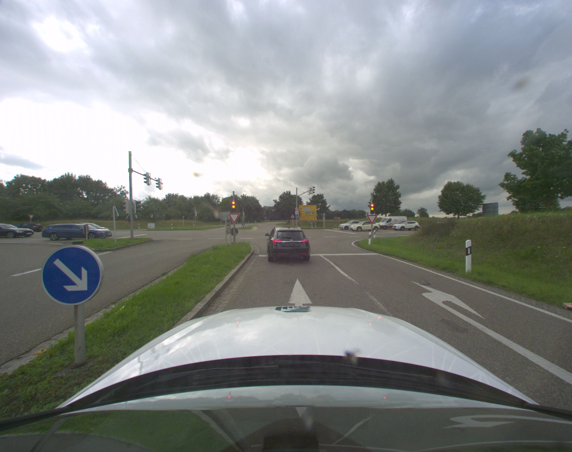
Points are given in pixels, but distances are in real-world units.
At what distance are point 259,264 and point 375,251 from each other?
23.3ft

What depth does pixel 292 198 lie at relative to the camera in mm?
72063

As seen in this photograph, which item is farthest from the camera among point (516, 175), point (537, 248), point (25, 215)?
point (25, 215)

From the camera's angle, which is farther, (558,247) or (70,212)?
(70,212)

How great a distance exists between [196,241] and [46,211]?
150 ft

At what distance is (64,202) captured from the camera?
5191 centimetres

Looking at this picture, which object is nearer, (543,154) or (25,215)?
(543,154)

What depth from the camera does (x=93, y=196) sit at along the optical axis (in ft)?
190

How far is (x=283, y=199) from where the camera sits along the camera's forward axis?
231 feet

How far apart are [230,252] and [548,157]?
755 inches

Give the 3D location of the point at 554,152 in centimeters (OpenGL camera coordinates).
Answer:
(1574, 426, -1273)

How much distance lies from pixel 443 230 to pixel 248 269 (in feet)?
40.0

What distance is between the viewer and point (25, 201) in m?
40.8

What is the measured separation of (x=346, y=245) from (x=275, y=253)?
8.41m

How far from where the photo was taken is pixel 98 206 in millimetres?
49848

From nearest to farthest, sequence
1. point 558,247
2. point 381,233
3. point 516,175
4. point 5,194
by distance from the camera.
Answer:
point 558,247 < point 516,175 < point 381,233 < point 5,194

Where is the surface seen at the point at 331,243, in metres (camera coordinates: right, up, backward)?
(3.27, -1.49, -16.80)

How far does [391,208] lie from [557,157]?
37.6 metres

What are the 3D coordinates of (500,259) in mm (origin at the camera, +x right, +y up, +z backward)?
(7793, -1279, -7931)

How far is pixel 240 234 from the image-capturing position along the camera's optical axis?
89.7ft

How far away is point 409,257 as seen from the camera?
9.26 meters

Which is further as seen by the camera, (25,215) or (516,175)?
(25,215)

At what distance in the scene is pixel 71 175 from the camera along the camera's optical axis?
185ft
